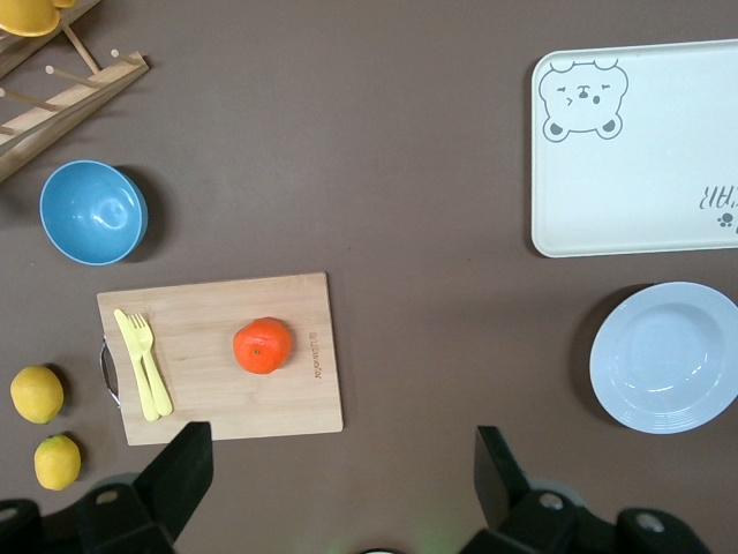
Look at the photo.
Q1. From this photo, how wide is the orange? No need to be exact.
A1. About 76mm.

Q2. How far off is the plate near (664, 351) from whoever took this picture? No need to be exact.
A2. 636mm from the camera.

